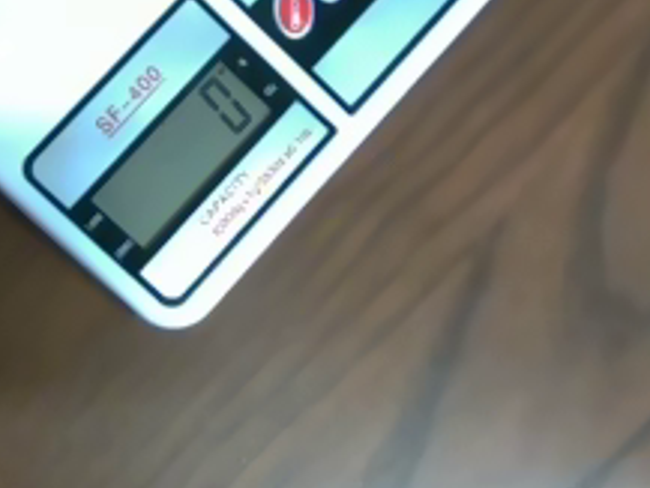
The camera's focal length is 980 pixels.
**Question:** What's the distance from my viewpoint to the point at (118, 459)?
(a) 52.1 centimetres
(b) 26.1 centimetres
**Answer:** (b)

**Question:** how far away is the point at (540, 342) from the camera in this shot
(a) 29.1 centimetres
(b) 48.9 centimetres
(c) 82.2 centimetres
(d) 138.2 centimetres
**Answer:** (a)

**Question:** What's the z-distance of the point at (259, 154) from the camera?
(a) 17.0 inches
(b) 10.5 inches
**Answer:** (b)

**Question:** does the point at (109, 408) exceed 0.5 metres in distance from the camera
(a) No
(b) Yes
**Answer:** (a)

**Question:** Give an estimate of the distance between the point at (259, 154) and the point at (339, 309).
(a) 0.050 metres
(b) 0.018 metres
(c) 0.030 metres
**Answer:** (a)

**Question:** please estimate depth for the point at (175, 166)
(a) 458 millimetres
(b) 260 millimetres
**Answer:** (b)

